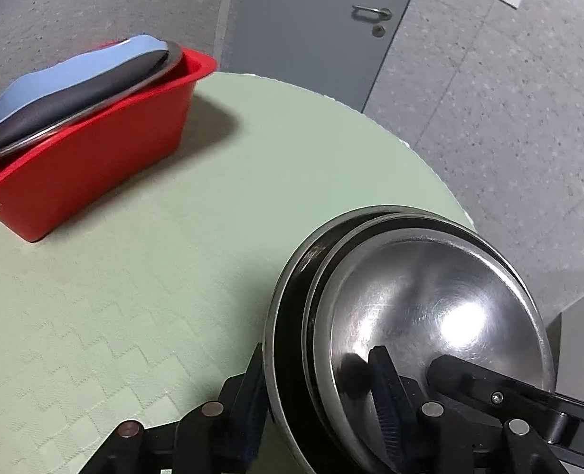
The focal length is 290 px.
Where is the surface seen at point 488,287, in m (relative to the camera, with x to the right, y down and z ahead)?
(0.115, 0.027, 0.143)

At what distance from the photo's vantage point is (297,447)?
0.258 ft

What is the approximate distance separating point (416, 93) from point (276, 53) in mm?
664

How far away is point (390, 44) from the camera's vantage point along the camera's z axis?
81.8 cm

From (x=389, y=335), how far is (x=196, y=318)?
0.120m

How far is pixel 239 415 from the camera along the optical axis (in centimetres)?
7.3

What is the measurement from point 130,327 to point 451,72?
99.4 cm

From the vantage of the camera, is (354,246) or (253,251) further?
(253,251)

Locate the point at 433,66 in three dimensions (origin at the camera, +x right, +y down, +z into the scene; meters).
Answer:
(0.425, -0.565, 0.744)

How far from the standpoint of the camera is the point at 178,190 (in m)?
0.242

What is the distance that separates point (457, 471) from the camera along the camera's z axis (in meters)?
0.041

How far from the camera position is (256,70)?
1.264 metres

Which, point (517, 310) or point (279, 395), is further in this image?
point (517, 310)

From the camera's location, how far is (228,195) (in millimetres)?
250

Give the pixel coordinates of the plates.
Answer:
(73,88)

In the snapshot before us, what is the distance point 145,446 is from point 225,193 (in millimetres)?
213

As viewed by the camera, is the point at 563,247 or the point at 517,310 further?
the point at 563,247

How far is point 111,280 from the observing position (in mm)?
182
